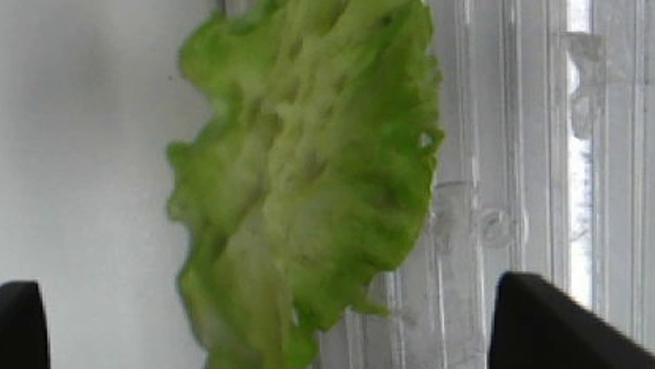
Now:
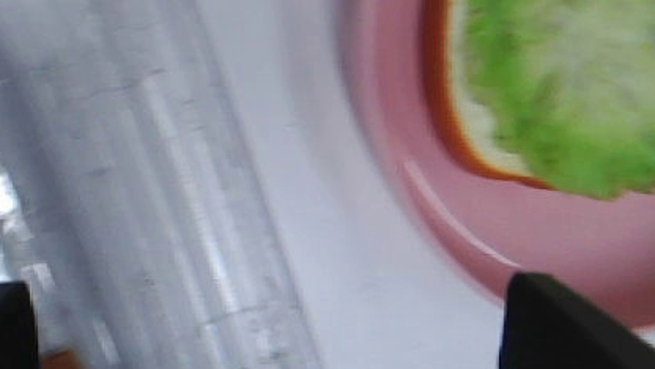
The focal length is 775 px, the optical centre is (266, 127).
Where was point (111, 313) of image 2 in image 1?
hidden
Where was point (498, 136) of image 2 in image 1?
out of view
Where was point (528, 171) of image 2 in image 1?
out of view
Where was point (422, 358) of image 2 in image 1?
out of view
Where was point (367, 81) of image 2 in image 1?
out of view
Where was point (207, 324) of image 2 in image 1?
out of view
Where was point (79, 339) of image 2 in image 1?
out of view
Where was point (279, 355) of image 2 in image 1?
out of view
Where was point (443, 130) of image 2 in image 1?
out of view
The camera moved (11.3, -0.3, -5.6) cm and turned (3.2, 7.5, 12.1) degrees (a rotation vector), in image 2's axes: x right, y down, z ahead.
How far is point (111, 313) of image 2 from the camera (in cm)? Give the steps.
In image 1: hidden, so can't triangulate
Estimated depth ~ 27.2 cm
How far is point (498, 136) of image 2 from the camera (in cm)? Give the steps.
In image 1: out of view, so can't triangulate
Estimated depth ~ 27.4 cm
